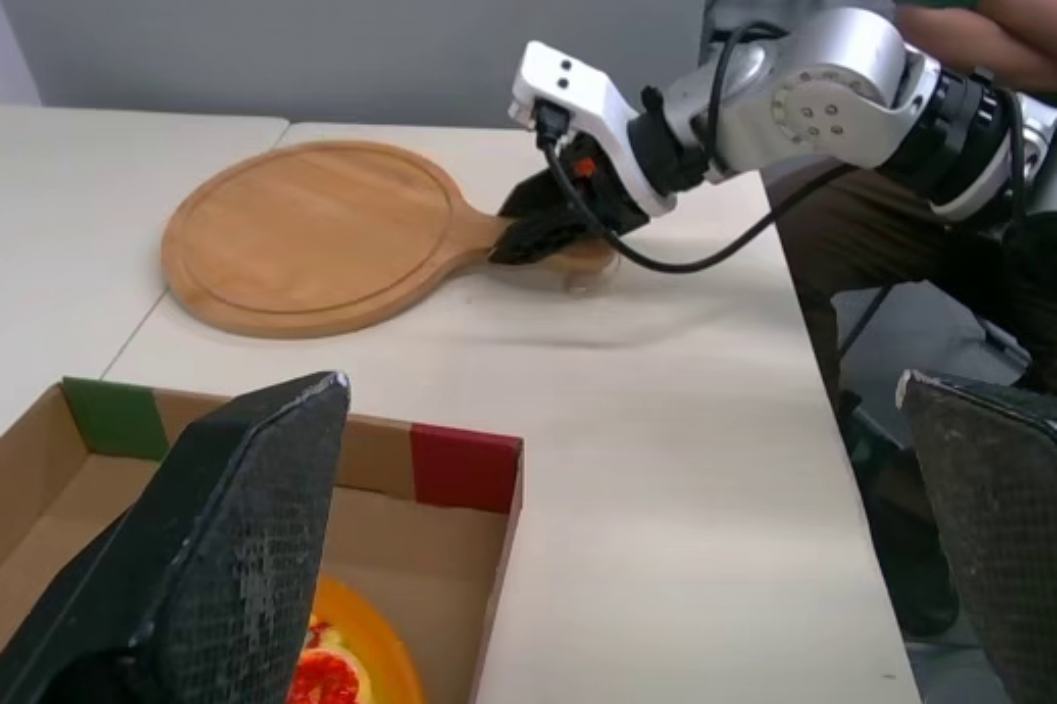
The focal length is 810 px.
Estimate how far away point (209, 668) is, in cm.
6.3
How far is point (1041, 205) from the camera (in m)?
0.363
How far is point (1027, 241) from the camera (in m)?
0.371
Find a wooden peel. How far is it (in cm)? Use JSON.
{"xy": [315, 239], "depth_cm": 52.4}
